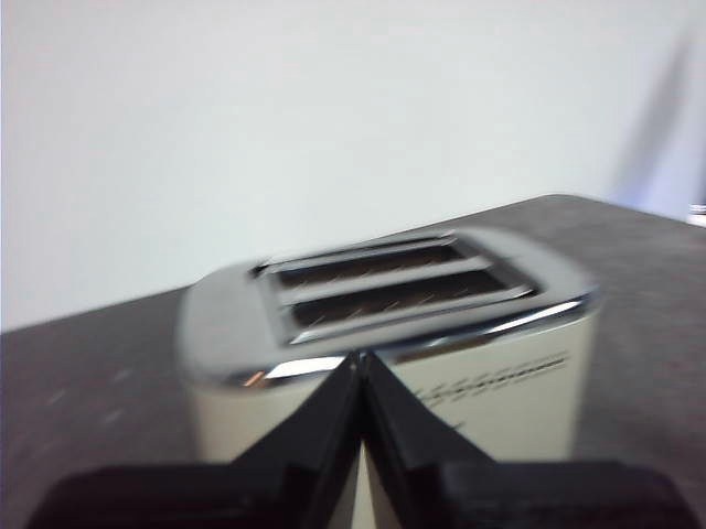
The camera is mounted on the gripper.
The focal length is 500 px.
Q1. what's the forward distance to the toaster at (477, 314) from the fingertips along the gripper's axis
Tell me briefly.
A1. Roughly 13.9 cm ahead of the tips.

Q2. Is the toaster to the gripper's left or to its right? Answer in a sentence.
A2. That's right.

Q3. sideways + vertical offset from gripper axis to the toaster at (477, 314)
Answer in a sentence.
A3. You'd move 6.2 cm to the right and 4.9 cm down.

